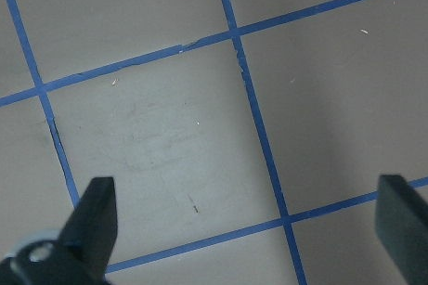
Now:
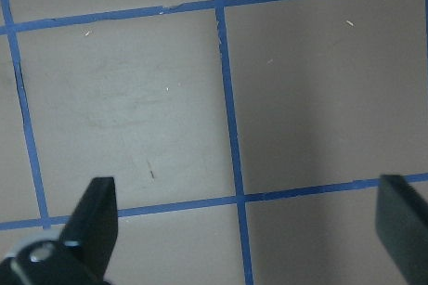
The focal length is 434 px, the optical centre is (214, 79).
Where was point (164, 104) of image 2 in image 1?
[197, 138]
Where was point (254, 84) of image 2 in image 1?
[281, 106]
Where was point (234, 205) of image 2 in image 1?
[280, 228]
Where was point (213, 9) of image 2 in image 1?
[229, 40]
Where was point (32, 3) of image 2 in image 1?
[58, 61]
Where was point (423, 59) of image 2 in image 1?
out of view
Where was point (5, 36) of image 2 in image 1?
[36, 97]
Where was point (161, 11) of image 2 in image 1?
[180, 50]
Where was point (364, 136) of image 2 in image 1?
[397, 139]
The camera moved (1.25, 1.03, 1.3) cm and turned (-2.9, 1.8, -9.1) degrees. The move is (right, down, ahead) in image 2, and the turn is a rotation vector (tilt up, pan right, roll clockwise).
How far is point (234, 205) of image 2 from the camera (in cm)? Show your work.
In image 1: (280, 228)
Lens distortion: small
Corrected for the turn = (280, 228) rotated by (2.9, -1.8, 9.1) degrees = (243, 211)
Disparity in x = 243 − 234 = 9 px, too small to triangulate
Estimated depth ≈ 52.8 cm
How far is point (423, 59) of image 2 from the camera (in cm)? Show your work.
In image 1: out of view, so can't triangulate
Estimated depth ≈ 50.5 cm
